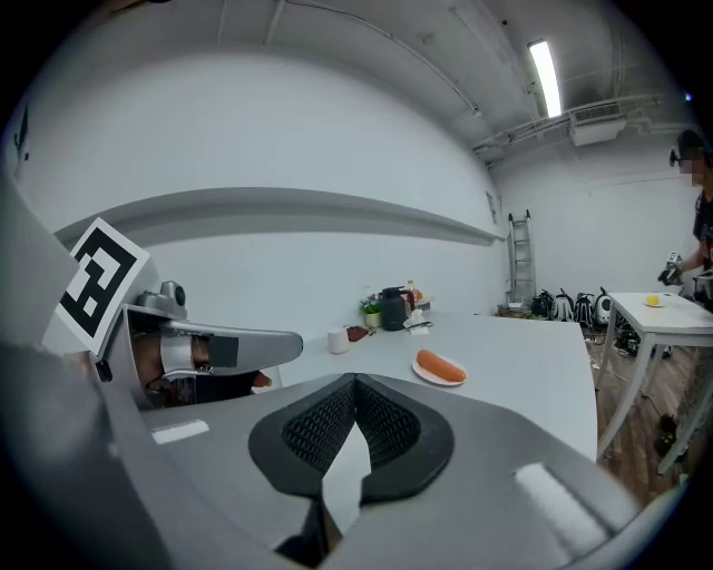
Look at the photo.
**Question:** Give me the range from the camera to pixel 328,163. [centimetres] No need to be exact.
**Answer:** 75

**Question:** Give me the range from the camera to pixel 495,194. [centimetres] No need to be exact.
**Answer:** 240

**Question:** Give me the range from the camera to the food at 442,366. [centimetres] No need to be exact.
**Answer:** 39

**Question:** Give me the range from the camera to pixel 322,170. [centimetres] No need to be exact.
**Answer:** 73

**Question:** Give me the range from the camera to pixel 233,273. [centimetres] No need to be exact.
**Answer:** 66

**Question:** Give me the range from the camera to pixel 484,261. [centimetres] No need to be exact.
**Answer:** 205

